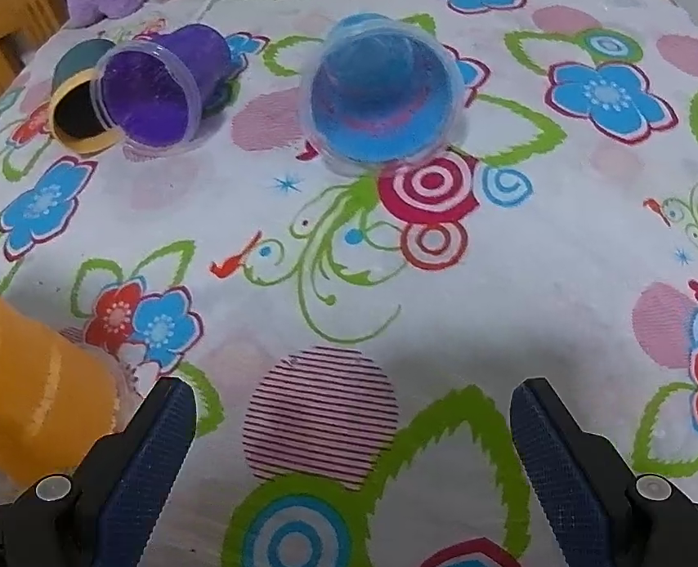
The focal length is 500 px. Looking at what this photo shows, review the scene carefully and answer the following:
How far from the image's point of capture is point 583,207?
21.0 centimetres

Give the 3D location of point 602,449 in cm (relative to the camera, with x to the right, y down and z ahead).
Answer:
(4.9, 3.3, 8.5)

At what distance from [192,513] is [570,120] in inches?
10.28

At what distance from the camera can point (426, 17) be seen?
34.1cm

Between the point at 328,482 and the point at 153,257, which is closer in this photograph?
the point at 328,482

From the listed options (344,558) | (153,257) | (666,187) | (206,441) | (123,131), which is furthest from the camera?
(123,131)

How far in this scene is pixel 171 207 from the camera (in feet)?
0.871

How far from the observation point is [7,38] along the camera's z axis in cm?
59.5

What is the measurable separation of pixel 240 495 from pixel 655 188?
0.227 m

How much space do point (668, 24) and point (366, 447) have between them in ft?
1.214

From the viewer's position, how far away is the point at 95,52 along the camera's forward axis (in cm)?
31.4

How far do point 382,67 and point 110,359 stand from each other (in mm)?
207

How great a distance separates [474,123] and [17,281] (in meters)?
0.284

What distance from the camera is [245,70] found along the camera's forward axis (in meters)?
0.339

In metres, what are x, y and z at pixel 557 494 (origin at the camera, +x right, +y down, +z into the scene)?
(0.041, 0.042, 0.088)

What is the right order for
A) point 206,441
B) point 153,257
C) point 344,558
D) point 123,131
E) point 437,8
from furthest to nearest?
point 437,8, point 123,131, point 153,257, point 206,441, point 344,558

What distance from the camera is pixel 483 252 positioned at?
20.8 centimetres

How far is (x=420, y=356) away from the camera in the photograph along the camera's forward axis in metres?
0.186

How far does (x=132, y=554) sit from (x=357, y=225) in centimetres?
17.7

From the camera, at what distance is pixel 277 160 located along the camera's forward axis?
10.63 inches

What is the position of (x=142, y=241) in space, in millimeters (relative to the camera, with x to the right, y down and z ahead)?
(-111, -22, 254)

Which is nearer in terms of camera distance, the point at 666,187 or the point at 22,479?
the point at 22,479

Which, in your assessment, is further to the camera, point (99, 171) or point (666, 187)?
point (99, 171)
